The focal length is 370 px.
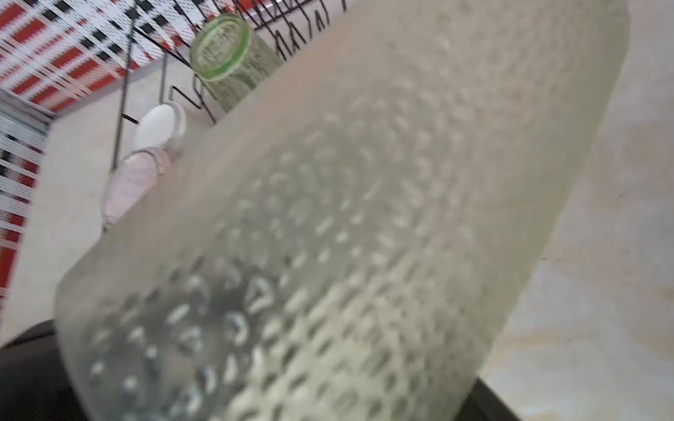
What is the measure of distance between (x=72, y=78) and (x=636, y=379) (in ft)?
2.93

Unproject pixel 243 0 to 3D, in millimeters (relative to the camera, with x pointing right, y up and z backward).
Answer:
(-162, 338, -601)

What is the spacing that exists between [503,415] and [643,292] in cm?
28.0

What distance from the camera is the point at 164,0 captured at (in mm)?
575

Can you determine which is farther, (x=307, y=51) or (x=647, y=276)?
(x=647, y=276)

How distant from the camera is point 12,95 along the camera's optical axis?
0.67 meters

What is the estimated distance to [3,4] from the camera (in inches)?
20.40

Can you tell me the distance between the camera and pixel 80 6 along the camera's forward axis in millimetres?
550

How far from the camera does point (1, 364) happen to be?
0.08 metres

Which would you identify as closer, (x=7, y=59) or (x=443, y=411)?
(x=443, y=411)

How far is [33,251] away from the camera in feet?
1.90

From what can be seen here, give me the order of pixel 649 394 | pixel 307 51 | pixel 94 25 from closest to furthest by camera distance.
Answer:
pixel 307 51, pixel 649 394, pixel 94 25

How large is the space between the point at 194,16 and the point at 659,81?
63.4 cm

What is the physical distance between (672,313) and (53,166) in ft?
2.77

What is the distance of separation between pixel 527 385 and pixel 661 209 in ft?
0.53

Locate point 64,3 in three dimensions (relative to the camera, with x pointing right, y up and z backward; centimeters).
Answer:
(-44.0, 31.3, -53.9)

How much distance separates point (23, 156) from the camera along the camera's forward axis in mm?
692

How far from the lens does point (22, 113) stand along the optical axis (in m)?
0.69

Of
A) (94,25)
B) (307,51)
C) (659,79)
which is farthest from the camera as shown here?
(94,25)

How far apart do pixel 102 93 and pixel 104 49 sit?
7.6 centimetres

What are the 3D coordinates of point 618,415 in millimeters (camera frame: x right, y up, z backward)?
(188, -128, -280)

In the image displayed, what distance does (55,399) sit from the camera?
0.09 meters
